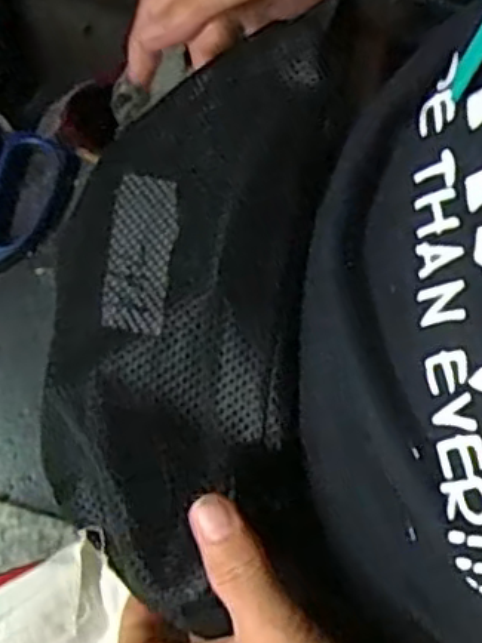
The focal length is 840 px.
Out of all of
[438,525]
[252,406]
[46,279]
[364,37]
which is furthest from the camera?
[46,279]

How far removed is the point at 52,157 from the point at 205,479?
0.223 metres

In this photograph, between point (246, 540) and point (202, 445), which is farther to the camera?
point (202, 445)

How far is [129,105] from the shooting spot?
1073 millimetres

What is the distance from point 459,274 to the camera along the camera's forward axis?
241 mm

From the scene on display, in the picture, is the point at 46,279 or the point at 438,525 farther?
the point at 46,279

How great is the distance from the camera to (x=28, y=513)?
0.409 meters

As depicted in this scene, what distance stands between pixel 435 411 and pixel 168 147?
0.224 meters

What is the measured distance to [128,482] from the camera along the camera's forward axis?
13.89 inches

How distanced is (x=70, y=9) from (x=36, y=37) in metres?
0.075

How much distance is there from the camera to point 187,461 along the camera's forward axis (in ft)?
1.142

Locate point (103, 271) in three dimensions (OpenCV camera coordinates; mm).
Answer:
(-63, -22, 395)

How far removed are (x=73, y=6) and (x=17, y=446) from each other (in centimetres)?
117.5

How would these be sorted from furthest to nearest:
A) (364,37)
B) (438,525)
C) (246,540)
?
(364,37), (246,540), (438,525)

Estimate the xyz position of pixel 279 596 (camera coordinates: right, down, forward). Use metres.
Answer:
(0.013, 0.091, 0.274)

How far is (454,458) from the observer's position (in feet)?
0.785

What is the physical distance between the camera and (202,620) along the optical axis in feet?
1.004

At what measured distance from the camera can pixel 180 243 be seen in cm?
38.1

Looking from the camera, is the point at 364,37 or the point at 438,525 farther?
the point at 364,37

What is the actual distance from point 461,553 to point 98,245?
23.9 centimetres

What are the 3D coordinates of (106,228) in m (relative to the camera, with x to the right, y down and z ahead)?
(-0.063, -0.043, 0.404)

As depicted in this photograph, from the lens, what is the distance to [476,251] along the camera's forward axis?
0.236 meters

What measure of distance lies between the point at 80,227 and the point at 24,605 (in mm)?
176
